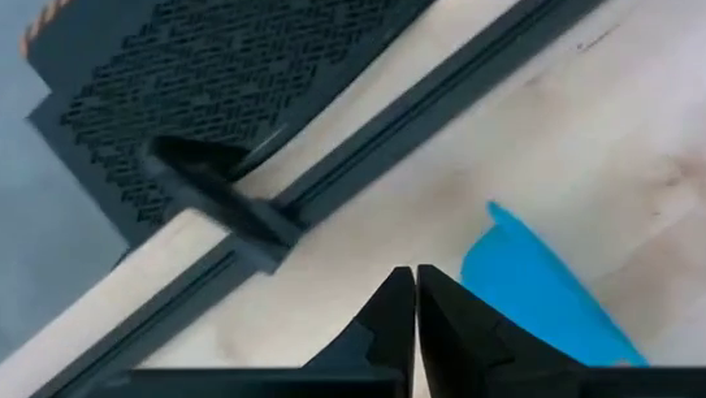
Input: camera to the surface at 406,289 distance pls
Measure in cm.
Output: 8.8
Input: How far do you reckon the surface at 95,178 is from the surface at 68,237, in cm?
Output: 86.7
Input: Guess how far the surface at 177,345 is from the lens. Measure in cm.
Output: 22.2
Input: Compute the depth of the surface at 330,332 in camera coordinates. Measure in cm.
Output: 20.6
